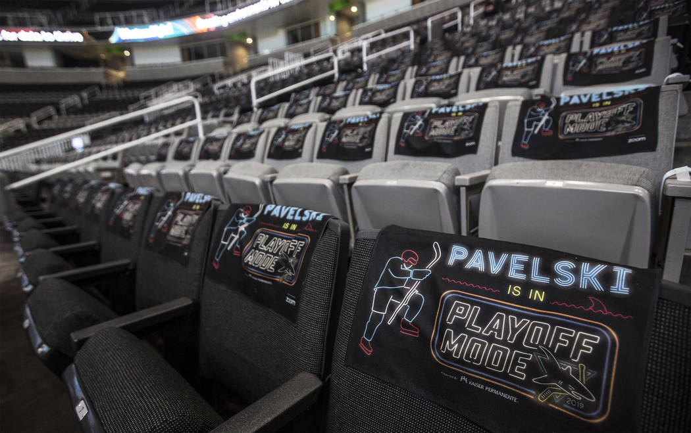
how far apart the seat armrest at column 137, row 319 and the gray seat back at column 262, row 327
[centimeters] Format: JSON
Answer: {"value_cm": 40.9}
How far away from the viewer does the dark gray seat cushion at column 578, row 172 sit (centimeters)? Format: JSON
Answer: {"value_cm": 110.3}
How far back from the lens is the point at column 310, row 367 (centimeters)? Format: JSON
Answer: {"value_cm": 85.0}
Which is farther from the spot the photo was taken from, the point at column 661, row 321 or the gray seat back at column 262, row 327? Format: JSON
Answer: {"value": "gray seat back at column 262, row 327"}
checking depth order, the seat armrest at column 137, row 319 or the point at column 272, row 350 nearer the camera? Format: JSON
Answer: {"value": "point at column 272, row 350"}
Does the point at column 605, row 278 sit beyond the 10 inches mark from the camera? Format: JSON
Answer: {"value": true}
